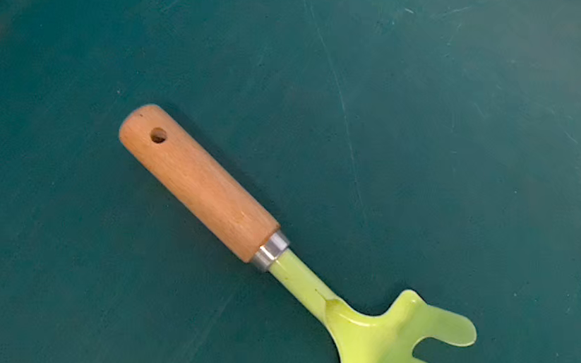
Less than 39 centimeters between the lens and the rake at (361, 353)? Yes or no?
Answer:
yes
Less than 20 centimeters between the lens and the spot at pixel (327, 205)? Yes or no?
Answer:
no
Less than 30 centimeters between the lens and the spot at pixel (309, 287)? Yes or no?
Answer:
yes
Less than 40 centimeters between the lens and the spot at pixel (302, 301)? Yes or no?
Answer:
yes
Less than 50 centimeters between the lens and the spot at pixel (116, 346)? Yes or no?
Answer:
yes
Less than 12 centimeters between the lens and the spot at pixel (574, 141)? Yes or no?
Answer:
no
